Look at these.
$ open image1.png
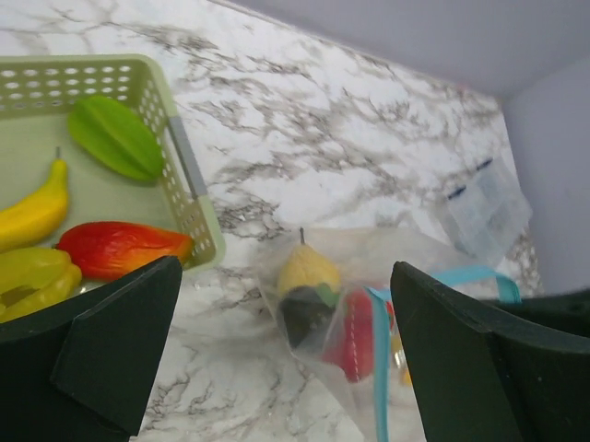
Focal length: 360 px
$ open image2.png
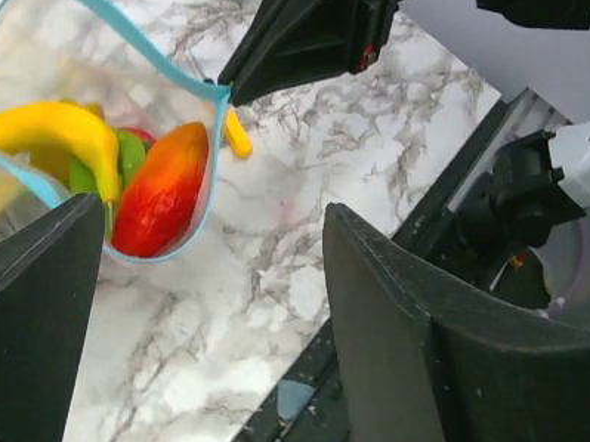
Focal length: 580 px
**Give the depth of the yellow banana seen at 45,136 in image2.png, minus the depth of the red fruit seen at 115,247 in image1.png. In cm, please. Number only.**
8.7

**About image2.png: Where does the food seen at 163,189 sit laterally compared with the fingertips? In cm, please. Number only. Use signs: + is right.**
-3.7

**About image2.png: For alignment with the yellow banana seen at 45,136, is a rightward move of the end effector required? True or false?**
False

